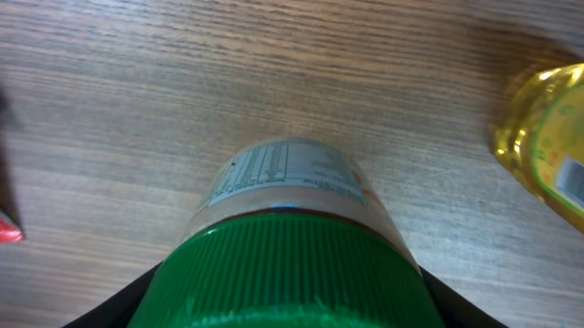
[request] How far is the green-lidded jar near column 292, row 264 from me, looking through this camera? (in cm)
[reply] about 5.3 cm
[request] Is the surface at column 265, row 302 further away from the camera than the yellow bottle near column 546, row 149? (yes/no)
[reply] no
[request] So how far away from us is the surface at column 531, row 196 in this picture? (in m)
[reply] about 0.172 m
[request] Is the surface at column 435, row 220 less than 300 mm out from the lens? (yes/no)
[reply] yes
